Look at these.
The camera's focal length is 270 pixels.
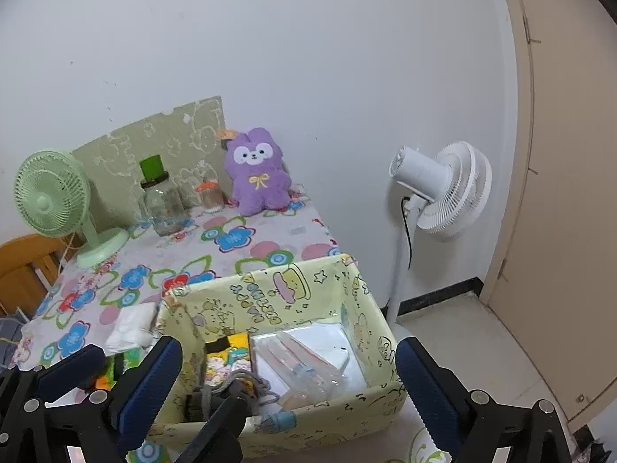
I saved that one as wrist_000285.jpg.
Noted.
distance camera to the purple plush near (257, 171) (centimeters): 58
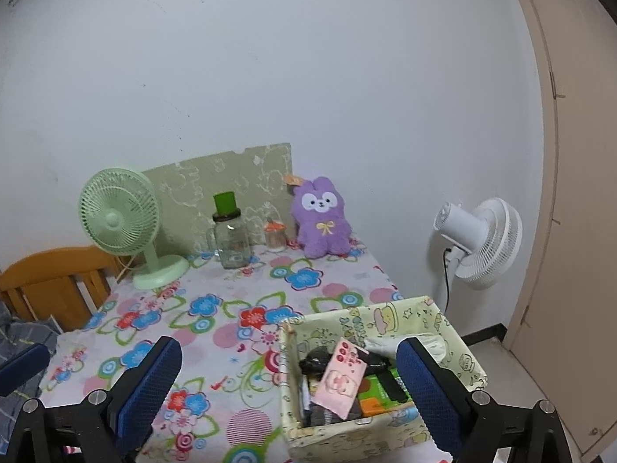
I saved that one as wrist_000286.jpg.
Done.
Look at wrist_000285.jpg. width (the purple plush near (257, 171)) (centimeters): 13
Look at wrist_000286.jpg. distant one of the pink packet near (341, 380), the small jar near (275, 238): small jar
